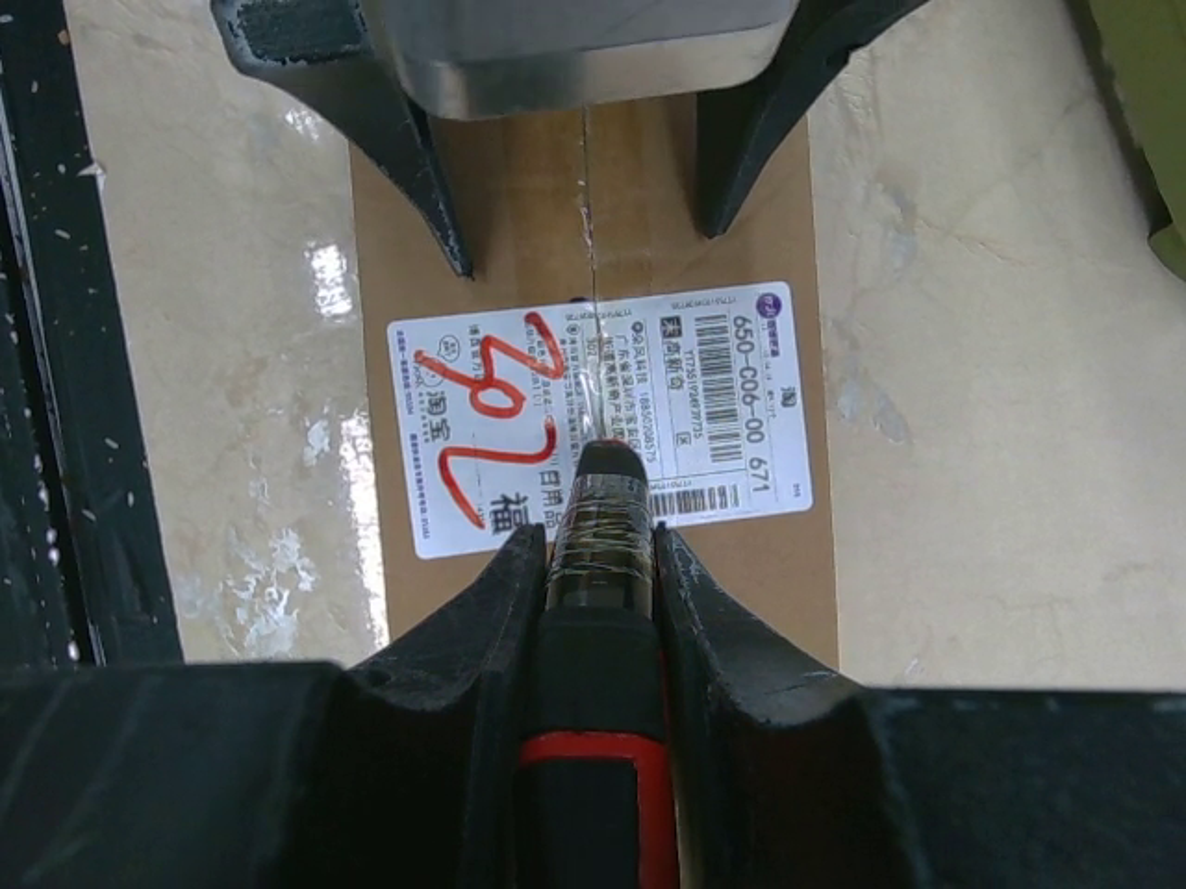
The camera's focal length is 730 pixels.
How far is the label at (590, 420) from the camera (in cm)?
23.4
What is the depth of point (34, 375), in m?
0.305
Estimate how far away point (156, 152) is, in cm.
30.6
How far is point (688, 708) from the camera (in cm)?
8.9
